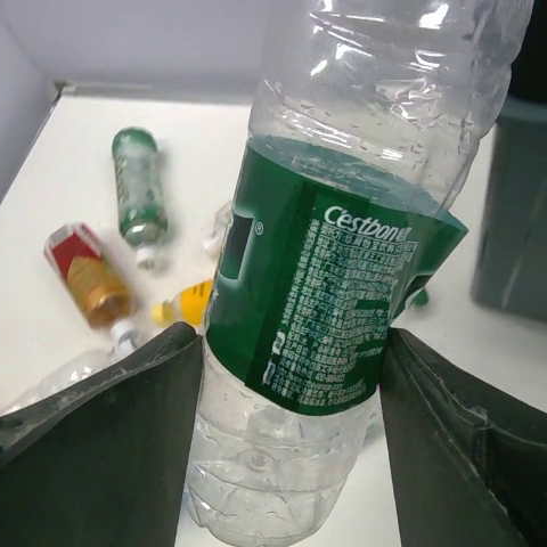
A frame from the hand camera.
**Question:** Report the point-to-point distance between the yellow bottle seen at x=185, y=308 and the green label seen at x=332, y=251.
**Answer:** ~0.498 m.

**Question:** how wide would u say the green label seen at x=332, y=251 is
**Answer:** ~0.047 m.

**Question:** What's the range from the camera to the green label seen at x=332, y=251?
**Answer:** ~0.110 m.

